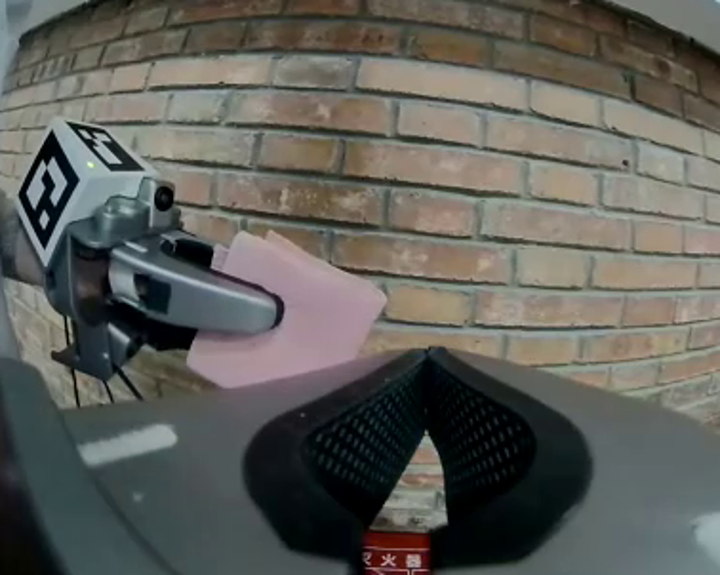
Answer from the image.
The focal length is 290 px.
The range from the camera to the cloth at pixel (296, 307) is 0.178m.
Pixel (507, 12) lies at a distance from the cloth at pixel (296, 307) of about 0.472m.
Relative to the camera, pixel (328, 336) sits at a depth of 0.184m.
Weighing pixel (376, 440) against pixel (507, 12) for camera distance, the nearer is pixel (376, 440).
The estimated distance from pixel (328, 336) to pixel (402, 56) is 0.360m.
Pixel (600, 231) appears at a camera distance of 0.310m.
